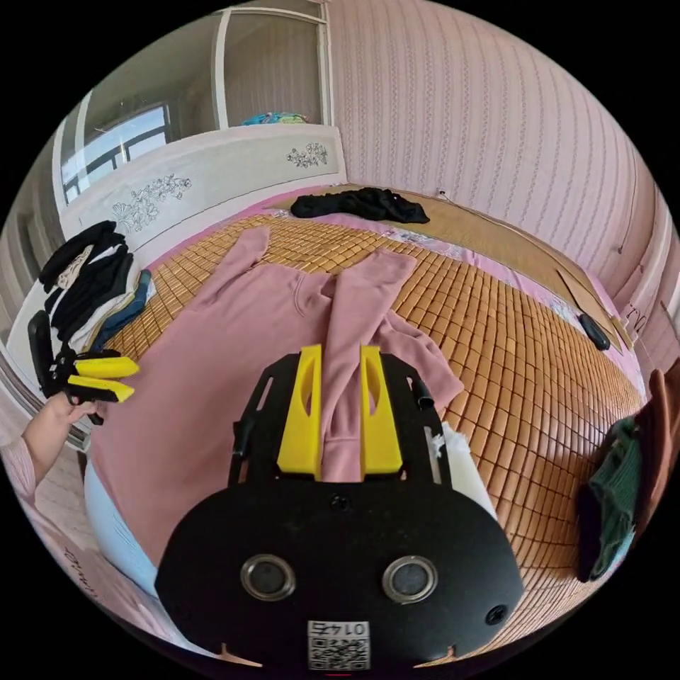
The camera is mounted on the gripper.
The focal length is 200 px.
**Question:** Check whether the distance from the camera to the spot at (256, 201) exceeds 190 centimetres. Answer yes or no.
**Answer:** No

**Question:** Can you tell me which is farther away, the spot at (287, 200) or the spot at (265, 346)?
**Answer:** The spot at (287, 200)

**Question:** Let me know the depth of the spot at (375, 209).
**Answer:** Approx. 70.4 centimetres

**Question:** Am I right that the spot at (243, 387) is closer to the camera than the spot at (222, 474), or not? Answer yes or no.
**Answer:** No

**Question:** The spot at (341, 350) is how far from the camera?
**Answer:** Approx. 26.4 centimetres

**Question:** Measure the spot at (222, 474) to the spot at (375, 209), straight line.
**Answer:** Approx. 93.3 centimetres

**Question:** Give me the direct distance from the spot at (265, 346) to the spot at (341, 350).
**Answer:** Approx. 13.8 centimetres

